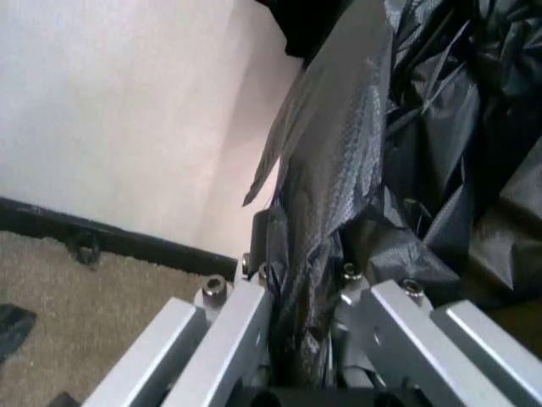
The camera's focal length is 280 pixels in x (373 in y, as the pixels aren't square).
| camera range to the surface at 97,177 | 41.2 centimetres |
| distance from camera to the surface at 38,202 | 41.9 centimetres |
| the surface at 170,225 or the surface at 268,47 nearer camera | the surface at 268,47 |
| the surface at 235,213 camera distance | 50.0 centimetres |
